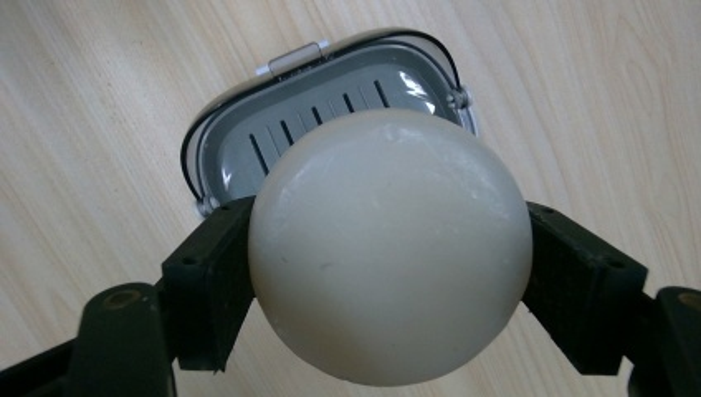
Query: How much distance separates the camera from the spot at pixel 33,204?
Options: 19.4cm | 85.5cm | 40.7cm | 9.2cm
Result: 19.4cm
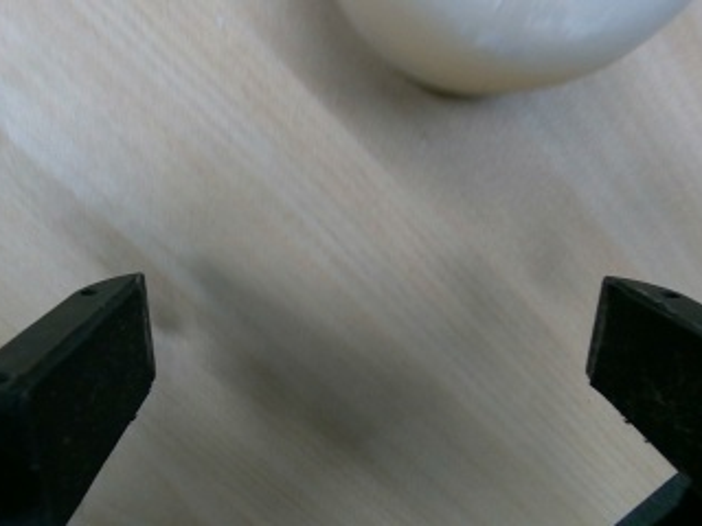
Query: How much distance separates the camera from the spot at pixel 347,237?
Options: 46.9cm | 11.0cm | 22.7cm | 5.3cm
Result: 11.0cm
